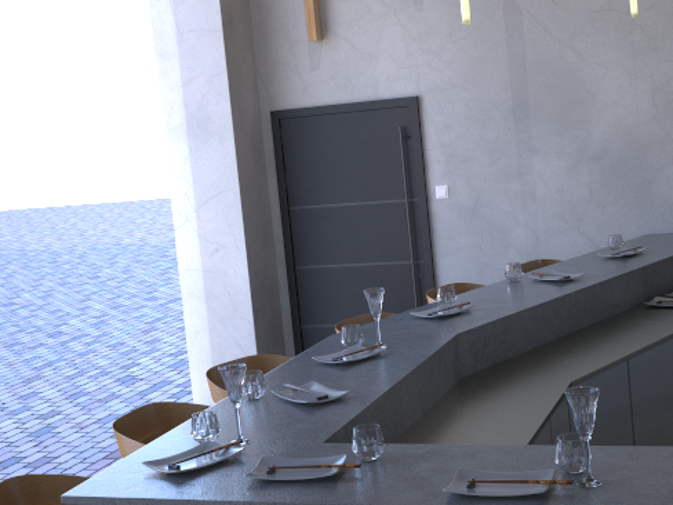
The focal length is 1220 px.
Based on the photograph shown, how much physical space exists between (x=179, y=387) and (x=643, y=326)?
5.02 metres

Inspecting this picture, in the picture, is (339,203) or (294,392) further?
(339,203)

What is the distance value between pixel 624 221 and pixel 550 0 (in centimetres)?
140

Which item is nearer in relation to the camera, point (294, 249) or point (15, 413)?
point (294, 249)

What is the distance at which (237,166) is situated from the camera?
773 centimetres

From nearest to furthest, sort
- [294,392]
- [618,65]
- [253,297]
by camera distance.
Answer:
[294,392], [618,65], [253,297]

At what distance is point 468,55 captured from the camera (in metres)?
7.57

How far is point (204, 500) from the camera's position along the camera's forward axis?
307 centimetres

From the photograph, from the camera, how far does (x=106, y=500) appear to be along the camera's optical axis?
3.17 meters

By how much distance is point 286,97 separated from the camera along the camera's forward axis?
8.02 metres

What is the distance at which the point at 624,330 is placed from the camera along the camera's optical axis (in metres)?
5.52

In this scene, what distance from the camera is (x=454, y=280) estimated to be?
781 centimetres

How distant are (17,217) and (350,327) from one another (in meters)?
29.3

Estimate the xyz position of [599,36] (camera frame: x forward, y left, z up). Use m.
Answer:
(7.28, -1.56, 1.28)

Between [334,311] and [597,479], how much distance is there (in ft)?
17.1

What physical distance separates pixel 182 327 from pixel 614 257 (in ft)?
22.4

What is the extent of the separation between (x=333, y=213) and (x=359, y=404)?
165 inches

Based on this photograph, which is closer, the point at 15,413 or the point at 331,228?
the point at 331,228

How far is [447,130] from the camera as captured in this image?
7.68 metres

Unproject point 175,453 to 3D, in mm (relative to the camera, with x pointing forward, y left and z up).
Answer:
(3528, 463, -578)

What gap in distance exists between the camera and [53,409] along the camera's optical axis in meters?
9.43

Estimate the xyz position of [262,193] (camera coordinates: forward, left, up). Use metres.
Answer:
(8.07, 0.49, 0.39)

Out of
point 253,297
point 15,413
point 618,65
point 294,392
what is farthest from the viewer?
point 15,413
